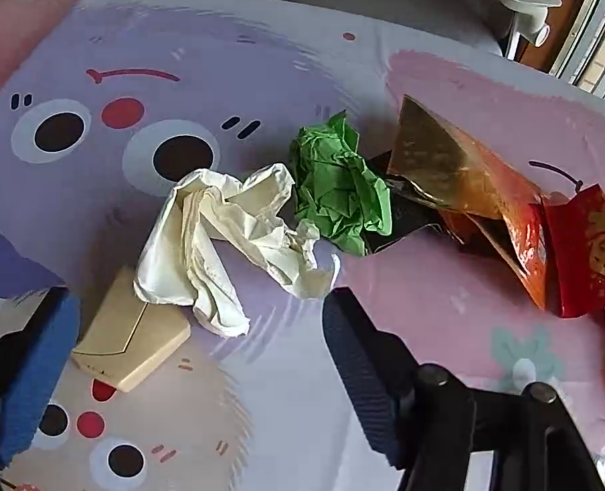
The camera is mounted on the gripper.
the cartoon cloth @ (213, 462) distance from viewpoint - 0.187 metres
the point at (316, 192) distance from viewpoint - 0.224 metres
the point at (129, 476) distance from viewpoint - 0.174 metres
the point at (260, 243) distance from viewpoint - 0.196 metres
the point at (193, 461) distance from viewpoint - 0.185 metres
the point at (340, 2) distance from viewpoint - 0.740 metres
